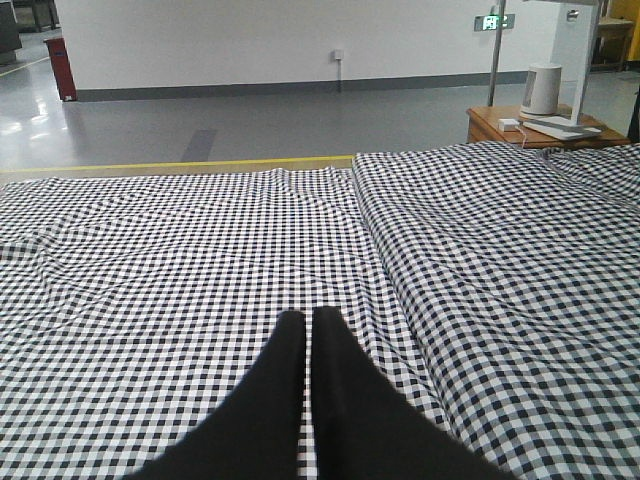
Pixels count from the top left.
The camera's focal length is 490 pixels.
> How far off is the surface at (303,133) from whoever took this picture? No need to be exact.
About 3.51 m.
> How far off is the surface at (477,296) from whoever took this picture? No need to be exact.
About 0.76 m.
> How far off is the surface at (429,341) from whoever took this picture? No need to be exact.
About 0.72 m.
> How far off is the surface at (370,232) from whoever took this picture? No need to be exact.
About 1.10 m.
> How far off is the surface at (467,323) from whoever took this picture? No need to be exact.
About 0.70 m.
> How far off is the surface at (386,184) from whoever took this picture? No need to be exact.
About 1.21 m.
